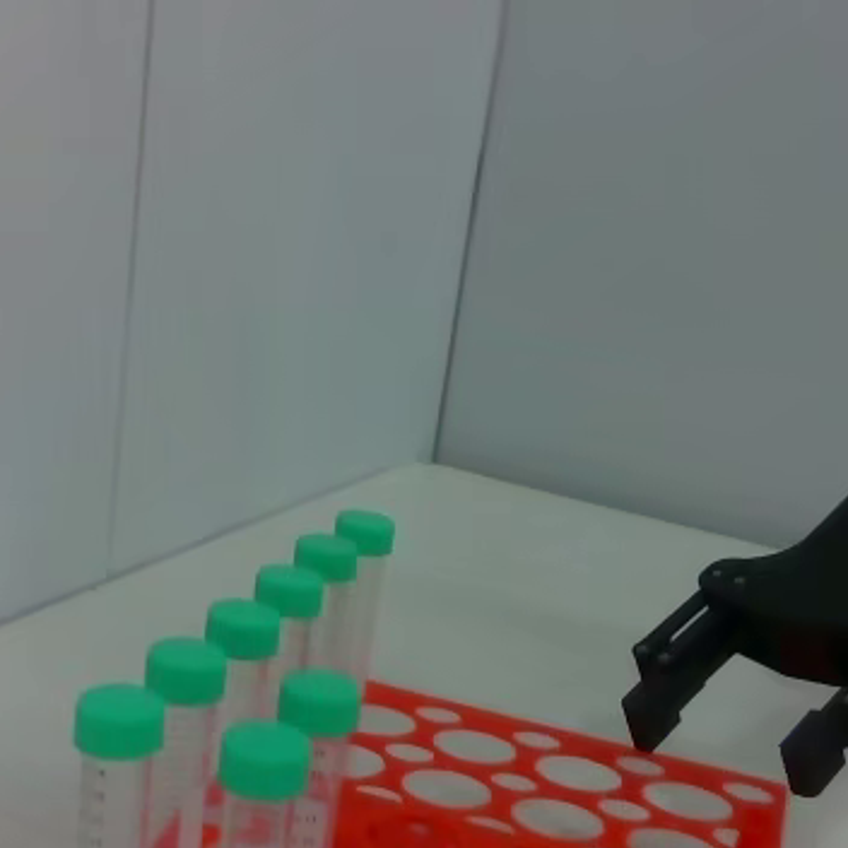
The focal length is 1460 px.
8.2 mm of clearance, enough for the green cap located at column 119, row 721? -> Nope
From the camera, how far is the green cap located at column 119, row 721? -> Estimated at 346 mm.
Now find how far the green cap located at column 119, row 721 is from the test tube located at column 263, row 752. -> That's roughly 36 mm.
